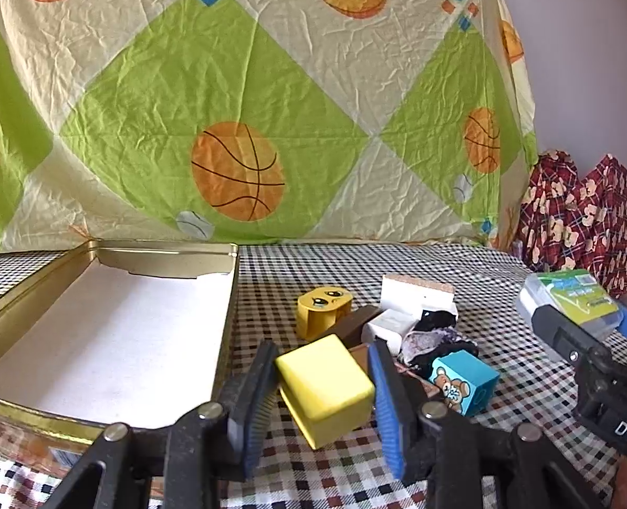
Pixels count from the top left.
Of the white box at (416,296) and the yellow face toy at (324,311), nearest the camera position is the yellow face toy.
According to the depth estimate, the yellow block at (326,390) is 95 mm from the camera.
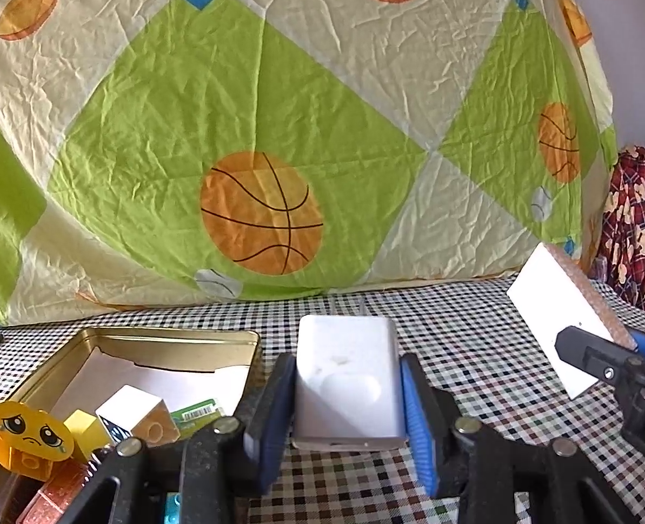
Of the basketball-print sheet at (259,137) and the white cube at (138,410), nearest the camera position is the white cube.
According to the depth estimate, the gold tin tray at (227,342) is 274 mm from the camera.
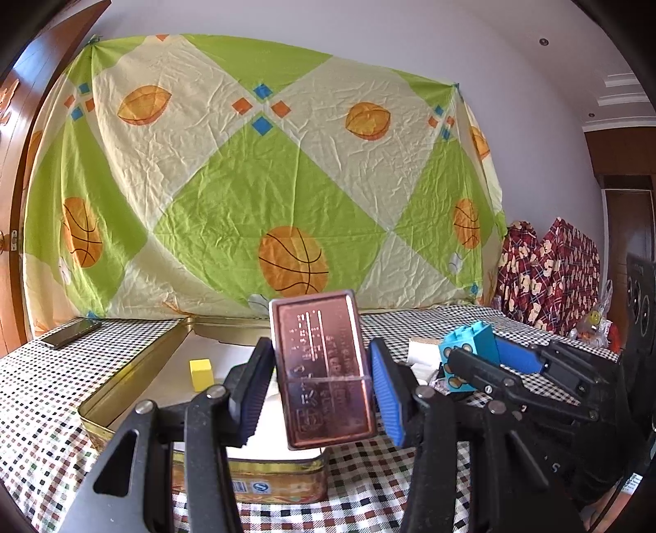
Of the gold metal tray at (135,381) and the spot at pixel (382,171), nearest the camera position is the gold metal tray at (135,381).
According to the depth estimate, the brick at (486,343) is 136 mm from the camera.
